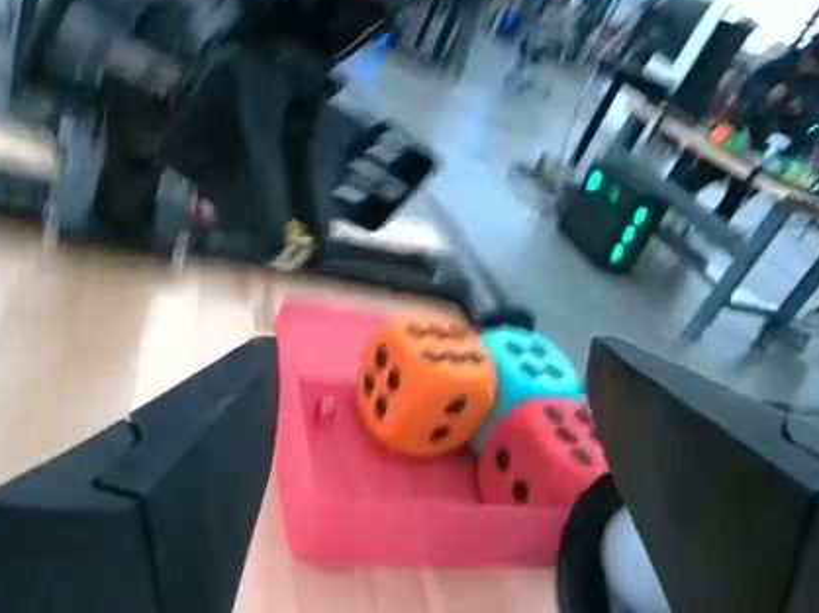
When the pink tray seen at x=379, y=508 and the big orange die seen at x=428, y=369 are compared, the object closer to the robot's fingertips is the pink tray.
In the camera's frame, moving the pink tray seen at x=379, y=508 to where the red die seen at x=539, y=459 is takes 11 cm to the right, 1 cm up and 6 cm forward.
